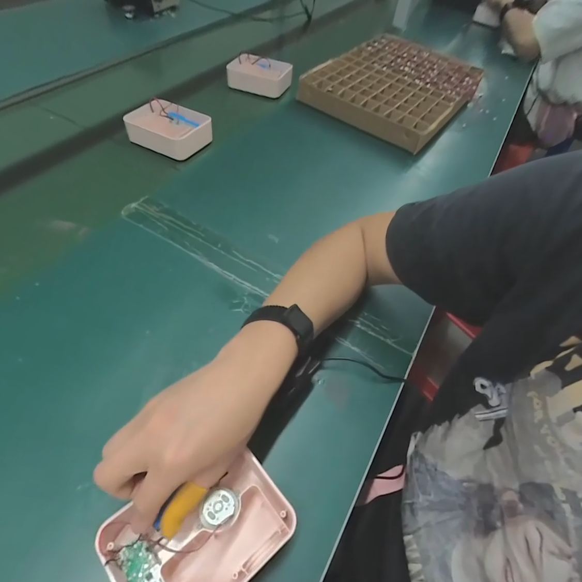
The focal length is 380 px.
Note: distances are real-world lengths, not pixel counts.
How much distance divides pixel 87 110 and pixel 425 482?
4.383 ft

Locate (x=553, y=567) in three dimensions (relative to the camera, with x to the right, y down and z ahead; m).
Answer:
(0.182, 0.192, 0.261)

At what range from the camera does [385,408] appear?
413mm

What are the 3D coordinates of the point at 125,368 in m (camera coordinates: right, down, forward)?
(-0.177, 0.082, 0.400)

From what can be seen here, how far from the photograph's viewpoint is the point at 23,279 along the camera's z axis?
449 millimetres

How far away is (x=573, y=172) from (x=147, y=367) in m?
0.412

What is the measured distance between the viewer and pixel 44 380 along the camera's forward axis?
0.376m

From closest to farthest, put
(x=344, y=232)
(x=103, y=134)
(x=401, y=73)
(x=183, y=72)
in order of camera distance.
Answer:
(x=344, y=232), (x=103, y=134), (x=401, y=73), (x=183, y=72)

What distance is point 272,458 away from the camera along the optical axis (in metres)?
0.371

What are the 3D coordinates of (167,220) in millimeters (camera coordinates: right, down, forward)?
(-175, -100, 531)

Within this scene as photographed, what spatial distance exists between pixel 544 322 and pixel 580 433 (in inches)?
3.05

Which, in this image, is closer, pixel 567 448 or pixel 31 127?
pixel 567 448

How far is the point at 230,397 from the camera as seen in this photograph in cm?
28.7

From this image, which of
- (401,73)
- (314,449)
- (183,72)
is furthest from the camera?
(183,72)

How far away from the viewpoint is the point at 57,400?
36.6cm

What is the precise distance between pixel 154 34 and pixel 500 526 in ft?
4.251

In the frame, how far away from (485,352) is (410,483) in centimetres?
18.1

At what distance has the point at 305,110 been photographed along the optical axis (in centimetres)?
77.6

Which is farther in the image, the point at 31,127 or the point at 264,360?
the point at 31,127

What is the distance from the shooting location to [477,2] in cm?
130.7

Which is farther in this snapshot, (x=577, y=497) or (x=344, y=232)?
(x=344, y=232)

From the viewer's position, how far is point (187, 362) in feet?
1.354

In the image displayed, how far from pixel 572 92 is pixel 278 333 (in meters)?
1.348
